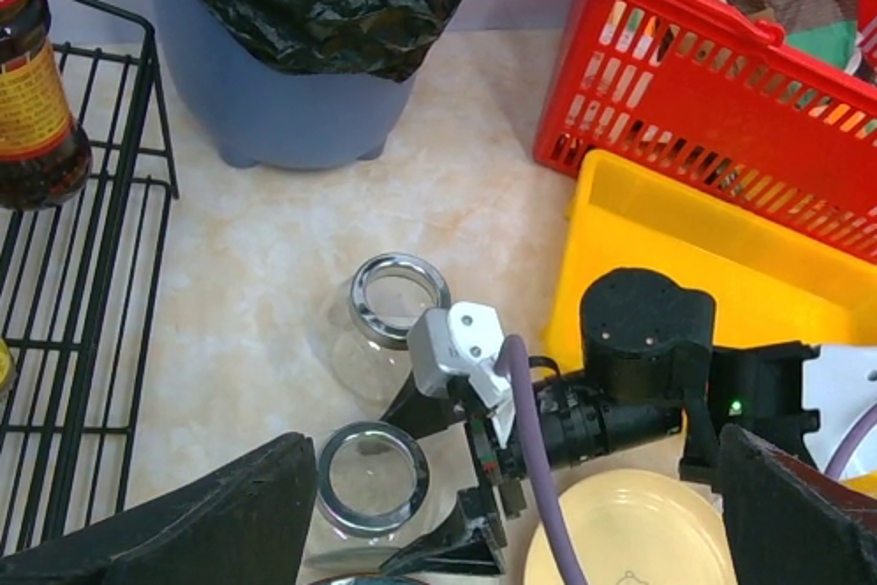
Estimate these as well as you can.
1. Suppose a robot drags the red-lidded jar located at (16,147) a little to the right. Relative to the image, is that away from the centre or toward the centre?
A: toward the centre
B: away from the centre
A
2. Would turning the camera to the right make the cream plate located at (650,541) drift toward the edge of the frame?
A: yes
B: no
B
